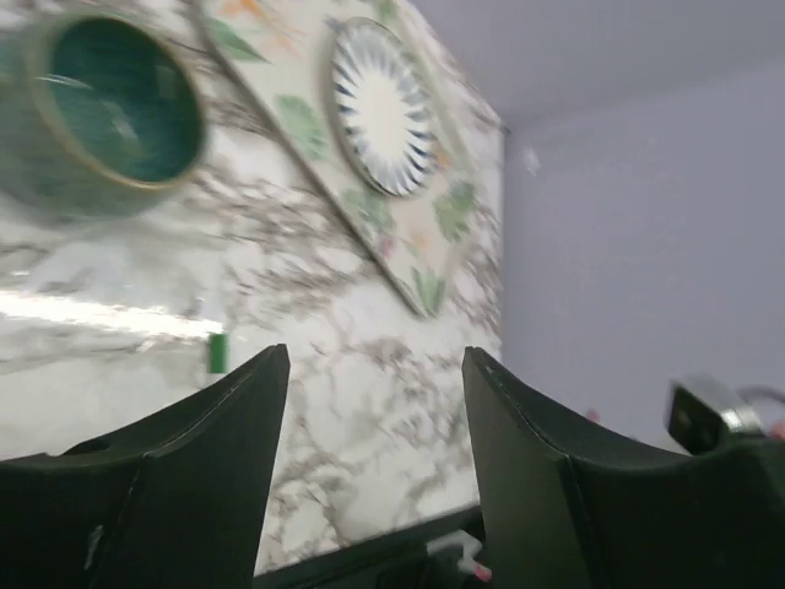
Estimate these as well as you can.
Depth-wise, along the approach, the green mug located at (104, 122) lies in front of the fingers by 20 cm.
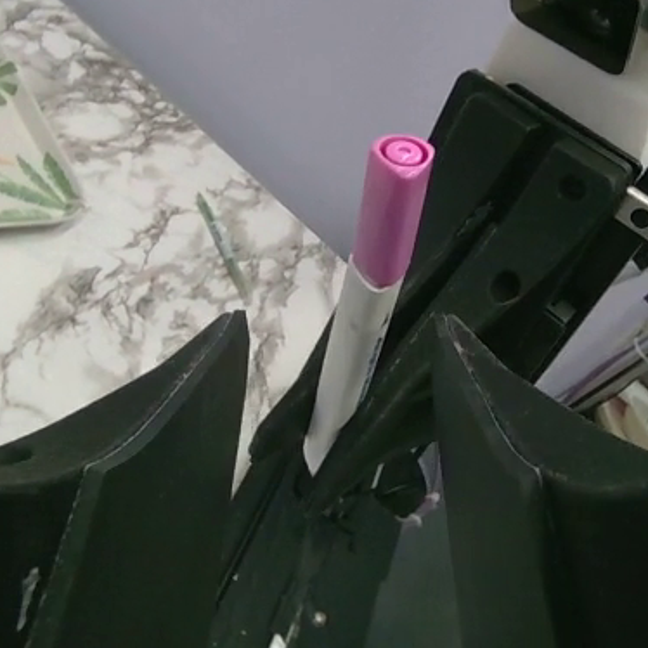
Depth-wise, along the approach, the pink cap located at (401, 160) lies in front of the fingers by 1 cm.
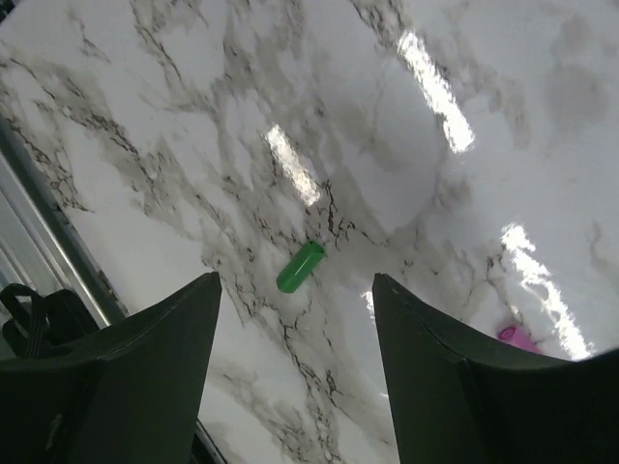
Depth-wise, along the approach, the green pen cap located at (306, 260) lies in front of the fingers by 4 cm.
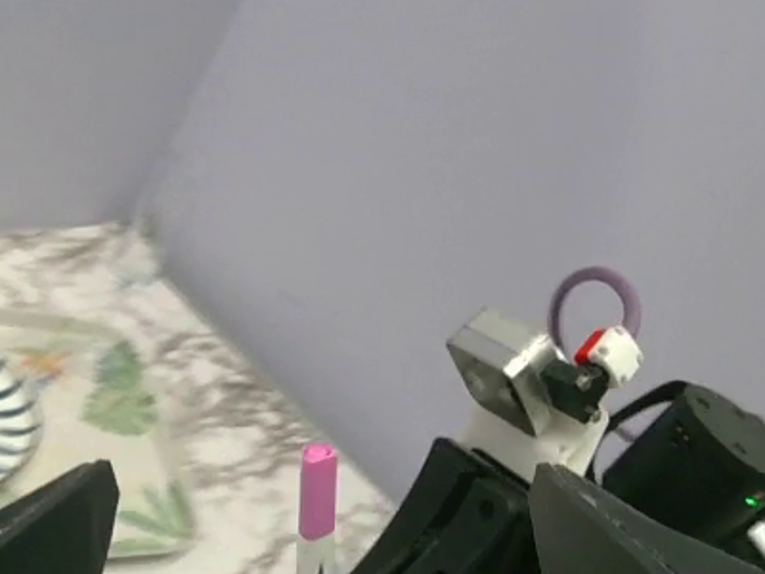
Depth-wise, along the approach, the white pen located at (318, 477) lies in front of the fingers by 5 cm.
